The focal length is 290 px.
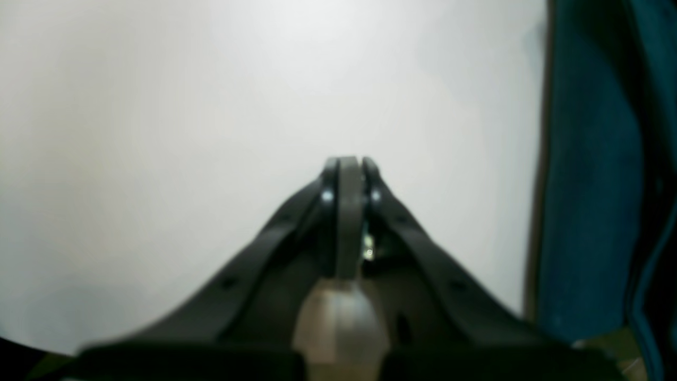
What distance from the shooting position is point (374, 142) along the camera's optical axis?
0.121 metres

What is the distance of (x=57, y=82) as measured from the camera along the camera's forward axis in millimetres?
112

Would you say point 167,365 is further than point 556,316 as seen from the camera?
No

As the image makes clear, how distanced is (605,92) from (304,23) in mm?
126

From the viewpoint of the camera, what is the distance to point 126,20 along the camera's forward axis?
0.360 ft

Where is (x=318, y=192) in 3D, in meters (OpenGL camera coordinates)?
(-0.007, -0.001, -0.098)

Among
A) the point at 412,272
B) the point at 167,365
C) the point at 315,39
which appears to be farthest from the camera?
the point at 315,39

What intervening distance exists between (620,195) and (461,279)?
0.380 ft

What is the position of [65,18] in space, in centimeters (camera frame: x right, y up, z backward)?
(-10.2, 6.4, -10.8)

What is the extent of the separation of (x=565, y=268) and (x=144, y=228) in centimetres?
18.8

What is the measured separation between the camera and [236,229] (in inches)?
4.83

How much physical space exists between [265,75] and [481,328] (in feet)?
0.356

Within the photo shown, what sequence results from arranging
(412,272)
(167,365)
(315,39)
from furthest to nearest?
(315,39) > (412,272) > (167,365)

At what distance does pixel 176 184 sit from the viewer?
0.118 meters

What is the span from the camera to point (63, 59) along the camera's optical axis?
0.110 m

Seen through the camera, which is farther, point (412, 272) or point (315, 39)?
point (315, 39)

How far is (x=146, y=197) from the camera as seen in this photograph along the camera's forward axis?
11.9 cm

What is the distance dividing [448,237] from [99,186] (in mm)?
150

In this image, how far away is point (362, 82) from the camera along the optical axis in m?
0.116

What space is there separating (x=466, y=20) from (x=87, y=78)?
151 mm

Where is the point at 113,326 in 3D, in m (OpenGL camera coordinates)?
(-0.099, -0.060, -0.127)

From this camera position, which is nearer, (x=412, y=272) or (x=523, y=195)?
(x=412, y=272)

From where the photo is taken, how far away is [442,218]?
12.8cm
